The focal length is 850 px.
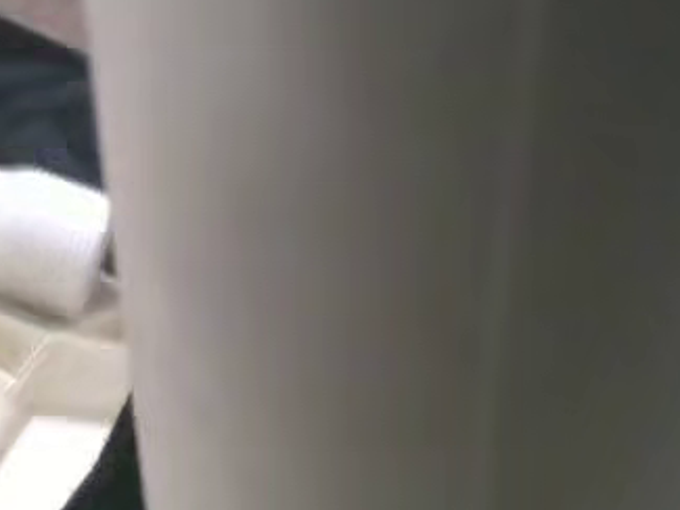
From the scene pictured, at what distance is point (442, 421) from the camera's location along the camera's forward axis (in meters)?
0.053

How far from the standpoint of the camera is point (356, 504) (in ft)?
0.185

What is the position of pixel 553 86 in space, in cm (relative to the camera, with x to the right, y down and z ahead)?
(1.1, -0.9, 4.6)

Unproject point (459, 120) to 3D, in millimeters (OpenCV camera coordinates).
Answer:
(7, -7, 47)

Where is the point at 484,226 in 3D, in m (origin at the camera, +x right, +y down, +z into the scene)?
(0.008, -0.002, 0.049)

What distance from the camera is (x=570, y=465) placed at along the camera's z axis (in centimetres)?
5.4

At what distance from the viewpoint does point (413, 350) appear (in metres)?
0.052

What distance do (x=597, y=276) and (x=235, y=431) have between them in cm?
2.6

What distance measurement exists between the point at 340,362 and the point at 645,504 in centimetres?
2.2

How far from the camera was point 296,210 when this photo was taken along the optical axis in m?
0.051

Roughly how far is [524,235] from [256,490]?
1.03 inches

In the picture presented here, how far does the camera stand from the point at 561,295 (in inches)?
1.96

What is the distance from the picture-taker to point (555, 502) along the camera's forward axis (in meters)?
0.055

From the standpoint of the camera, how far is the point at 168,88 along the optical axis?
0.177 feet

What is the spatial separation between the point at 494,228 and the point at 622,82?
1.0 centimetres

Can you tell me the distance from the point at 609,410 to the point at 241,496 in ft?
0.085

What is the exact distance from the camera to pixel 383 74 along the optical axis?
0.047 m

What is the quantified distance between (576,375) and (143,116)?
32 mm
